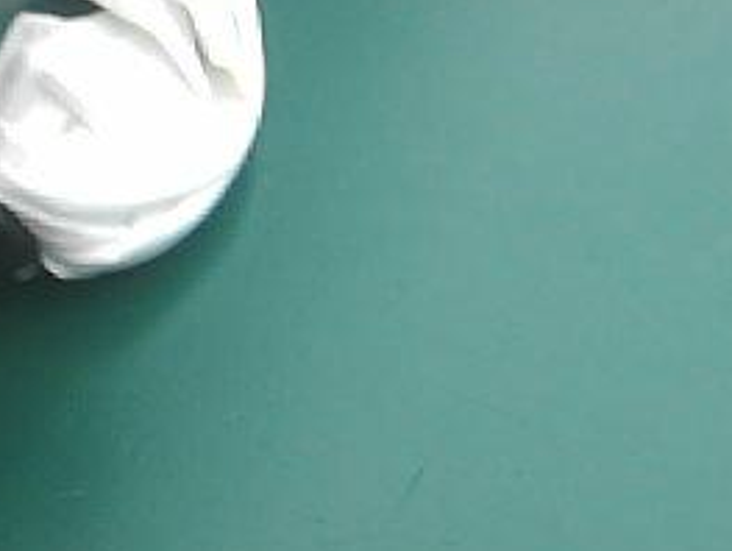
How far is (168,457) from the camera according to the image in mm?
480

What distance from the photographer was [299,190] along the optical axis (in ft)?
1.785

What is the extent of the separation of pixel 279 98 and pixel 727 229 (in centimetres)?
19.0

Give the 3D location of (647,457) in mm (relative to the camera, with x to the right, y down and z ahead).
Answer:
(103, 67, 494)

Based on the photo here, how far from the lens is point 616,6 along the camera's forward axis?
61.2cm

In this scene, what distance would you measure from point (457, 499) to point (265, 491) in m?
0.067

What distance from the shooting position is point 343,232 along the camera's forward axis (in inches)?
21.09

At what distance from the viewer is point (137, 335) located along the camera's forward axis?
1.655ft

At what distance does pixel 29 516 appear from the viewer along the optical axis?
465 millimetres

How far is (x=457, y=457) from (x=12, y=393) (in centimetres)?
15.6

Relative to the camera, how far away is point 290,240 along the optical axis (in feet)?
1.743

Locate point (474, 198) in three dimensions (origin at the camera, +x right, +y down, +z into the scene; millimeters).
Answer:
(43, -31, 550)

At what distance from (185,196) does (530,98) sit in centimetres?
16.4

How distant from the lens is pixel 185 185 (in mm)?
491

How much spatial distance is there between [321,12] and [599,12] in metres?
0.123

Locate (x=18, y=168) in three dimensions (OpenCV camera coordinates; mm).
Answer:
(-112, -34, 462)

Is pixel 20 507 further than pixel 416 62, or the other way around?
pixel 416 62

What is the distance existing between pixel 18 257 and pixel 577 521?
211 mm

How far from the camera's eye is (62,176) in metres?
0.467
